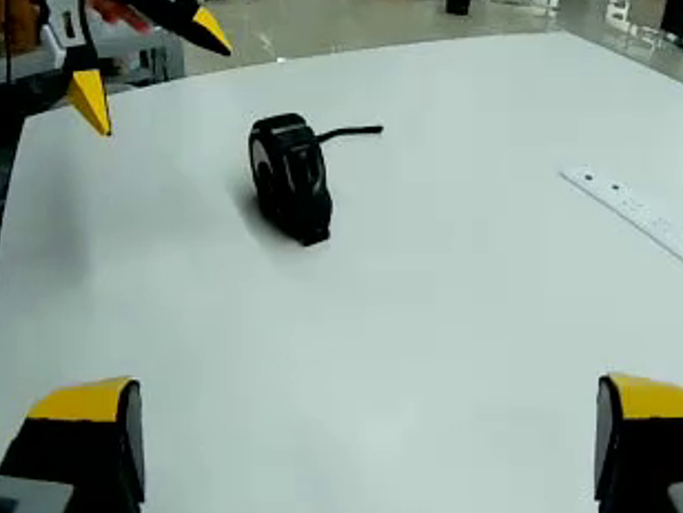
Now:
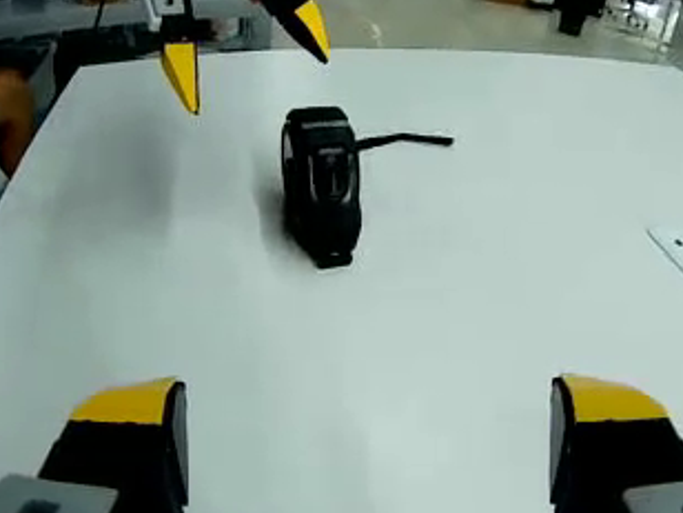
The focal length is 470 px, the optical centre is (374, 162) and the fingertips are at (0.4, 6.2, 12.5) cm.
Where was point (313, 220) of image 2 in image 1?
[293, 208]
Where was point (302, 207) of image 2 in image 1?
[282, 199]
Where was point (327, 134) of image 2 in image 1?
[293, 135]
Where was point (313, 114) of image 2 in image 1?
[277, 121]
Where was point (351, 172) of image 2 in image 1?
[318, 162]
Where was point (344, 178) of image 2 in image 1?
[315, 168]
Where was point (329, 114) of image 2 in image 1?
[289, 119]
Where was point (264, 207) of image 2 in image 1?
[243, 209]
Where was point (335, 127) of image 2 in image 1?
[298, 129]
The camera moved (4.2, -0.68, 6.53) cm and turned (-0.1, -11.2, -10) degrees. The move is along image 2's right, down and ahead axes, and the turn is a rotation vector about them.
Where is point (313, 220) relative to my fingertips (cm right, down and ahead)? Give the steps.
In image 1: (293, 208)
Lens distortion: small
Without the rotation = (293, 208) rotated by (0.1, 11.2, 10) degrees = (379, 200)
Parallax in x = 379 - 313 = 66 px
Pixels from centre = 379 - 374 = 5 px
Depth = (focal length * move right - pixels from centre * move ahead) / parallax = (470 * 4.2 - 5 * 6.53) / 66 = (1974 - 32.65) / 66 = 1941.35 / 66 = 29.4 cm
Right of the camera = (x - centre x) * depth / focal length = (313 - 374) * 29.4 / 470 = -3.8 cm
Down from the camera = (y - centre y) * depth / focal length = (220 - 162) * 29.4 / 470 = 3.6 cm
From the fingertips = (right, down, depth) - fingertips = (-3.8, 3.6, 29.4) - (0.4, 6.2, 12.5) = (-4.2, -2.6, 16.9) cm
Between the fingers? no
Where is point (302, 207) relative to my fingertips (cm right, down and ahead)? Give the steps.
In image 1: (282, 199)
Lens distortion: small
Without the rotation = (282, 199) rotated by (0.1, 11.2, 10) degrees = (370, 189)
Parallax in x = 370 - 302 = 68 px
Pixels from centre = 370 - 374 = -4 px
Depth = (focal length * move right - pixels from centre * move ahead) / parallax = (470 * 4.2 - (-4) * 6.53) / 68 = (1974 - (-26.12)) / 68 = 2000.12 / 68 = 29.4 cm
Right of the camera = (x - centre x) * depth / focal length = (302 - 374) * 29.4 / 470 = -4.5 cm
Down from the camera = (y - centre y) * depth / focal length = (207 - 162) * 29.4 / 470 = 2.8 cm
From the fingertips = (right, down, depth) - fingertips = (-4.5, 2.8, 29.4) - (0.4, 6.2, 12.5) = (-4.9, -3.4, 16.9) cm
Between the fingers? no
